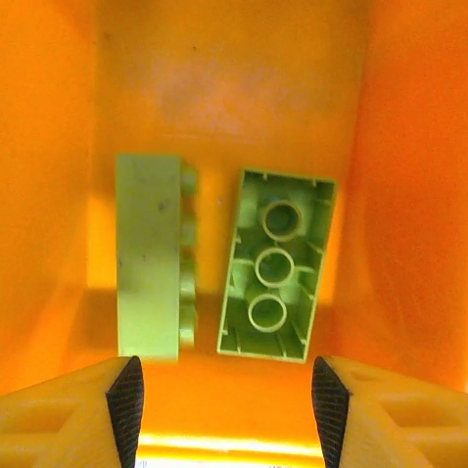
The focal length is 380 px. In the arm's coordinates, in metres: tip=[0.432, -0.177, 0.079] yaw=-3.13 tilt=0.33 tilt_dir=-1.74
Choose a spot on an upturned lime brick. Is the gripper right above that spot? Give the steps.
Upturned lime brick: at (276, 265)
Spot straight below the gripper: (219, 317)
Offset right in the image: about 0.019 m
Offset up in the image: about 0.020 m
Image right, in the arm's axes = (cos(yaw), sin(yaw)) = (cos(-3.13), sin(-3.13)) = (-1.000, -0.012)
Image up, in the arm's axes = (-sin(yaw), cos(yaw)) = (0.012, -1.000)
Move = offset right * image right + offset up * image up = 0.019 * (-1.000, -0.012) + 0.020 * (0.012, -1.000) = (-0.019, -0.020) m
Goal = tip + move = (0.432, -0.177) + (-0.019, -0.020) = (0.413, -0.197) m
Distance to move = sqrt((-0.019)^2 + (-0.020)^2) = 0.028 m
Lined up (within 0.02 m)? 0.028 >= 0.02, so no
